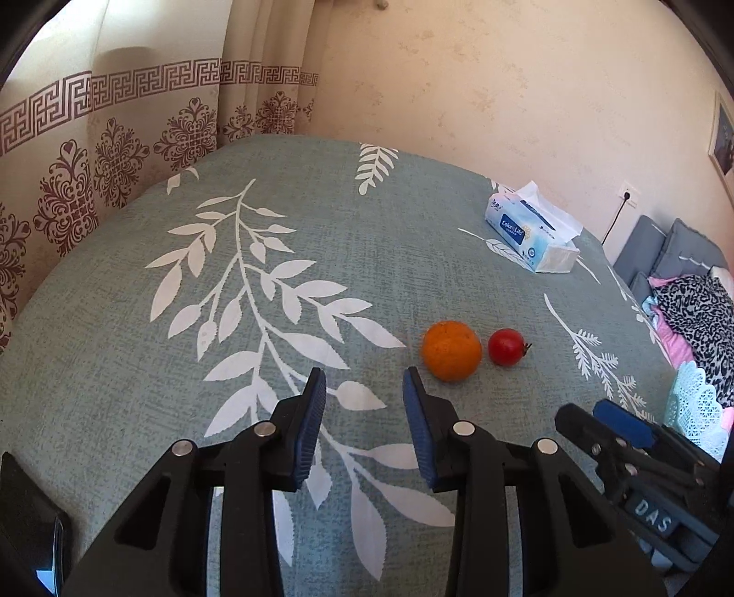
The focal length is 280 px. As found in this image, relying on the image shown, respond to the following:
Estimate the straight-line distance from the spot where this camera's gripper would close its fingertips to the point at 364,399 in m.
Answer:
0.03

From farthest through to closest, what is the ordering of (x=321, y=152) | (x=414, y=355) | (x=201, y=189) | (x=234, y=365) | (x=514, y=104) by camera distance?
(x=514, y=104), (x=321, y=152), (x=201, y=189), (x=414, y=355), (x=234, y=365)

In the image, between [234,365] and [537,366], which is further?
[537,366]

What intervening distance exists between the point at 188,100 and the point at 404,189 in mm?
378

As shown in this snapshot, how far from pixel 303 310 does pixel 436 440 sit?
140mm

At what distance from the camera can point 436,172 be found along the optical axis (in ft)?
1.37

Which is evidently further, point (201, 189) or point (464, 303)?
point (201, 189)

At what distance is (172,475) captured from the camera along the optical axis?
0.165 ft

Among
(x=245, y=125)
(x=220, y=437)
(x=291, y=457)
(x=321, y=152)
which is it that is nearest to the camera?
(x=291, y=457)

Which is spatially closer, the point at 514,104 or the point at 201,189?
the point at 201,189

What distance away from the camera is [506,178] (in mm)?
970

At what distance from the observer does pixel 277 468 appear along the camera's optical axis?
64 millimetres

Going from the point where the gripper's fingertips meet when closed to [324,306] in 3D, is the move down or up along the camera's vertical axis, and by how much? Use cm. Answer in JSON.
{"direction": "up", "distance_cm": 3.3}

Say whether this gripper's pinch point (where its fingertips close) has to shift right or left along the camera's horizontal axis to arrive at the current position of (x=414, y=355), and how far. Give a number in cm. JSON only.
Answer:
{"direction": "right", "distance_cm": 3.5}

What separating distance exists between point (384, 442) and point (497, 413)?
82 millimetres

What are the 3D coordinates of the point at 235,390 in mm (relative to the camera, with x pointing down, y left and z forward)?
(49, 72, 142)

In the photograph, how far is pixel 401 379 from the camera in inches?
6.76

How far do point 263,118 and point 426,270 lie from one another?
0.62m

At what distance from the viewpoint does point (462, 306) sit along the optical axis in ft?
0.76

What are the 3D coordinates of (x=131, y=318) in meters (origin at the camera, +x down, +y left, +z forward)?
(0.010, 0.159, 0.145)

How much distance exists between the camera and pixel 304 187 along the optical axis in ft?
1.06

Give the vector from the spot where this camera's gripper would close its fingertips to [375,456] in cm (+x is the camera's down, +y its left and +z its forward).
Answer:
(4.6, -0.6, 0.3)

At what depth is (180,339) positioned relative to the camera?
0.499 feet

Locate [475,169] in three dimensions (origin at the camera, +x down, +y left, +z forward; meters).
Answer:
(-0.529, -0.444, 0.967)

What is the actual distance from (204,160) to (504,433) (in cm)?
46.8

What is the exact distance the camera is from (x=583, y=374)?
200 millimetres

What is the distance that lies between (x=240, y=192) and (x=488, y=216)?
33.2 cm
